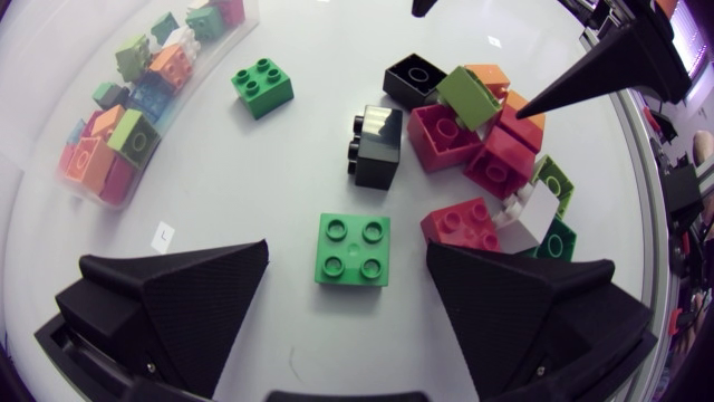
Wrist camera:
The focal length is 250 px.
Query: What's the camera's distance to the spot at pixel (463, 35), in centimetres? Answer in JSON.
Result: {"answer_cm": 20.9}
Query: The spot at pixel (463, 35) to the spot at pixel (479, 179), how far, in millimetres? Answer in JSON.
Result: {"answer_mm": 171}
